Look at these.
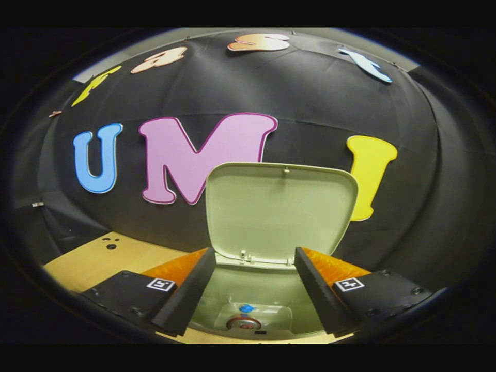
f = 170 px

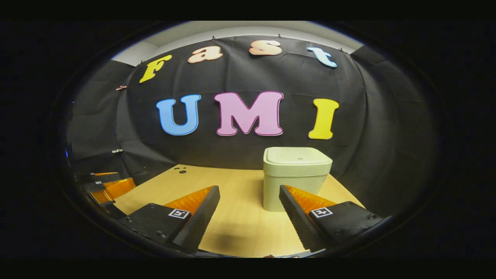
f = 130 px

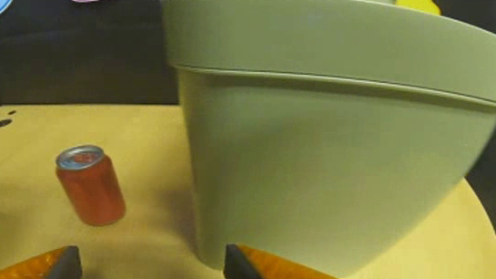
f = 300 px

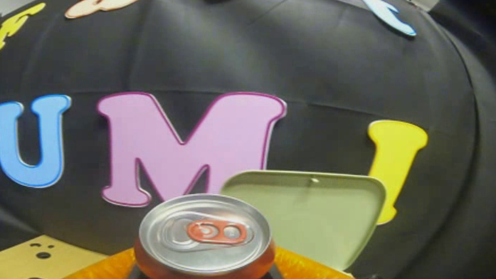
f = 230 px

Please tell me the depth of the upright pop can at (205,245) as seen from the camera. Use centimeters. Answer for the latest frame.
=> 8.4 cm
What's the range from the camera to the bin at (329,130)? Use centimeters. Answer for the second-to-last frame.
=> 15.8 cm
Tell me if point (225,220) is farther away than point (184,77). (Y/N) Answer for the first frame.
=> N
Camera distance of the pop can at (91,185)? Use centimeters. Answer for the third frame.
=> 29.0 cm
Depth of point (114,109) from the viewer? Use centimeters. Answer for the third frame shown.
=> 63.8 cm
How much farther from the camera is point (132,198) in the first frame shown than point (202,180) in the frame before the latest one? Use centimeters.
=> 24.5 cm
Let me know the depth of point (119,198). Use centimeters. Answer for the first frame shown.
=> 45.2 cm
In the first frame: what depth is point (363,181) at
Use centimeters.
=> 36.5 cm
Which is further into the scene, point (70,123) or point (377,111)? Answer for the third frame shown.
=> point (70,123)
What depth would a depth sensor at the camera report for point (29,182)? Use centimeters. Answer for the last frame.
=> 37.5 cm
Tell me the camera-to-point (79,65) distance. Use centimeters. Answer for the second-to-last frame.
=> 54.2 cm
